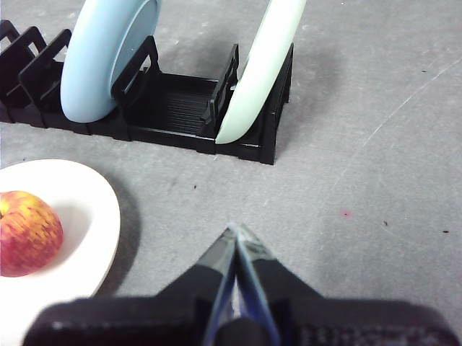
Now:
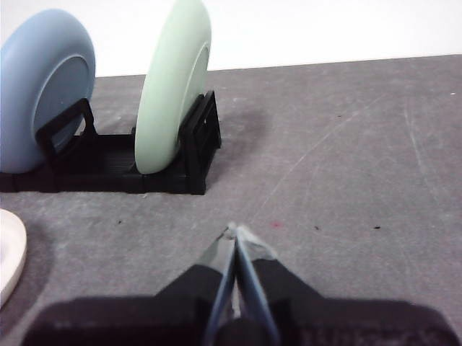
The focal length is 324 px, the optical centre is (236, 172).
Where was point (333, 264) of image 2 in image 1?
[398, 267]
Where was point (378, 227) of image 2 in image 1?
[446, 231]
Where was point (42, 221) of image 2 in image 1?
[123, 175]
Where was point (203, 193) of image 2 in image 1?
[272, 163]
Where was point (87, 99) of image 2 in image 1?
[153, 36]
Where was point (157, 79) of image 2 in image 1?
[254, 74]
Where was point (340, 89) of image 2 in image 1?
[428, 27]
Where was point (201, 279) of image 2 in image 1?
on the gripper
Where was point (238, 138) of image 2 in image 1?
[308, 90]
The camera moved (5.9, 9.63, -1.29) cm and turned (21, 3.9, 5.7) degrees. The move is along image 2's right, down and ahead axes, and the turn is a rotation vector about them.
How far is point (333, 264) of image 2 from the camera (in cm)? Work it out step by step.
Match in image 1: (398, 267)
Lens distortion: small
Without the rotation = (398, 267) rotated by (-21, -3.9, -5.7) degrees = (415, 392)
Disparity in y = 392 - 264 = 128 px
Pixels from centre = 392 - 172 = 220 px
Depth = (focal length · move down - pixels from centre · move ahead) / disparity = (324 · 9.63 - 220 · (-1.29)) / 128 = (3120.12 - (-283.8)) / 128 = 3403.92 / 128 = 26.6 cm
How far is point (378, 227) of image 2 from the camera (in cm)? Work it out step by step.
Match in image 1: (446, 231)
Lens distortion: small
Without the rotation = (446, 231) rotated by (-21, -3.9, -5.7) degrees = (452, 339)
Disparity in y = 339 - 227 = 112 px
Pixels from centre = 339 - 172 = 167 px
Depth = (focal length · move down - pixels from centre · move ahead) / disparity = (324 · 9.63 - 167 · (-1.29)) / 112 = (3120.12 - (-215.43)) / 112 = 3335.55 / 112 = 29.8 cm
